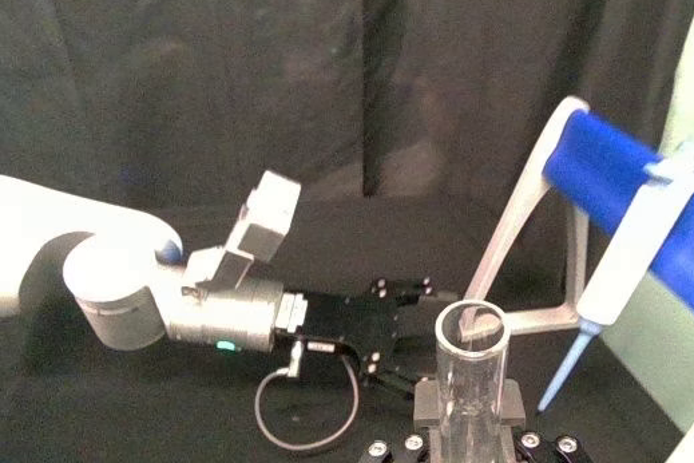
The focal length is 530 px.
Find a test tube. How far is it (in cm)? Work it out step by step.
Location: (474, 333)
Endpoints: (439, 402), (500, 402)
Size in the image = 500 − 439 = 61 px
Real size ≈ 1.8 cm
Depth = focal length × real size ÷ size in the image = 530 × 1.8 ÷ 61 = 15.6 cm
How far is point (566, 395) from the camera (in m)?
0.544
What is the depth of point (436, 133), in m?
0.848
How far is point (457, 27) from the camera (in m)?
0.763
